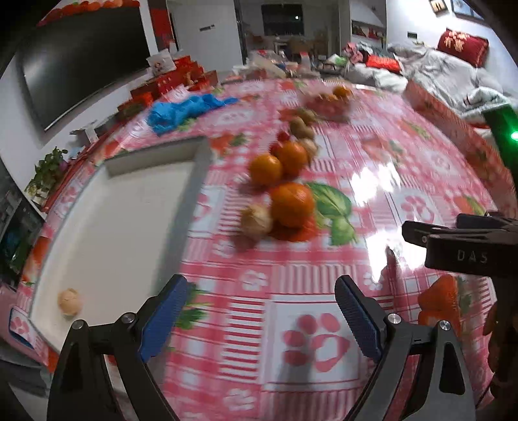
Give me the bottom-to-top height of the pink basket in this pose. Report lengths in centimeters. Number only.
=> 4.4
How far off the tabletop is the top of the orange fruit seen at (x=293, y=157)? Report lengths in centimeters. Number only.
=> 3.4
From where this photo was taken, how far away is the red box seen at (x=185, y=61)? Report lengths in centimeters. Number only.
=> 176.6
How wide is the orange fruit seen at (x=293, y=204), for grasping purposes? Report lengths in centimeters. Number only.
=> 3.8
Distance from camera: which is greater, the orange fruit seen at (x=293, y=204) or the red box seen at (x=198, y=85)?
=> red box
